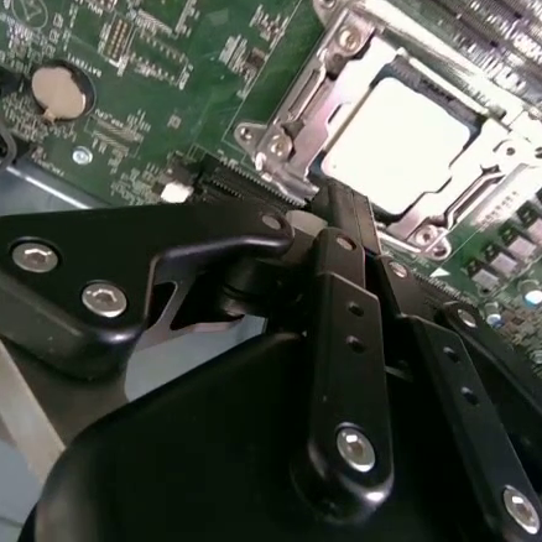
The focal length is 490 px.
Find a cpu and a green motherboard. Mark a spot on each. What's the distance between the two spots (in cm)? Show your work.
Cpu: pixel (397, 147), depth ≈ 17.5 cm
Green motherboard: pixel (133, 22), depth ≈ 16.7 cm
Gap across the image ≈ 10.1 cm
Depth gap = 17.5 − 16.7 = 0.8 cm
Distance = √(gap across the image² + depth gap²) = √(10.1² + 0.8²) = 10.1 cm
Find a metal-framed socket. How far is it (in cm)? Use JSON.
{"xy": [281, 147], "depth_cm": 18.4}
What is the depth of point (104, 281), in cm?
7.6
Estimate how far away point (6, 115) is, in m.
0.19
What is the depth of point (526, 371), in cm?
10.7
